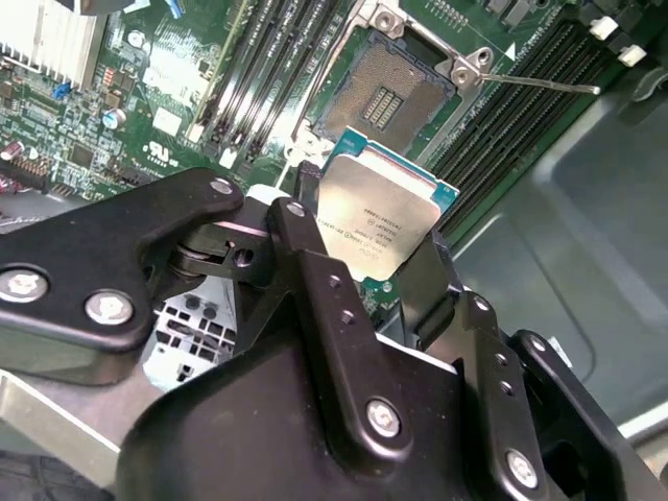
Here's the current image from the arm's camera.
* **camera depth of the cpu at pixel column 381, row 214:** 5.7 in
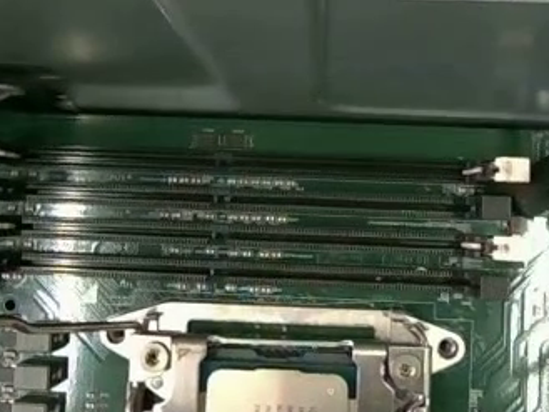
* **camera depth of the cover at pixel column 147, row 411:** 7.3 in
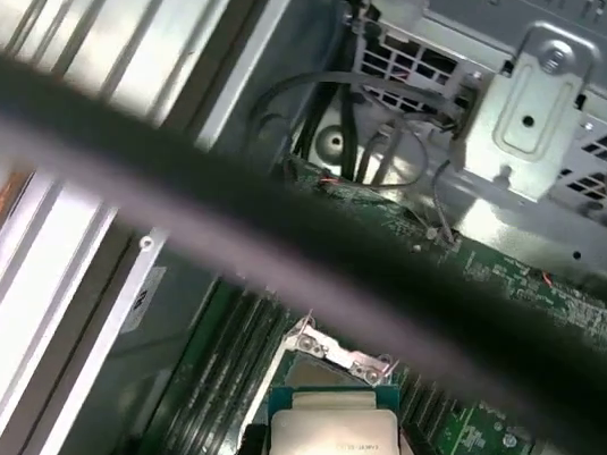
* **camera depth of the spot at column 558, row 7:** 8.9 in
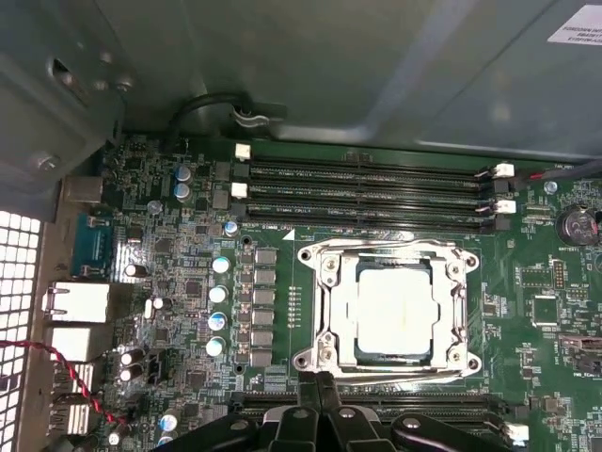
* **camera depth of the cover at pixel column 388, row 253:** 8.0 in
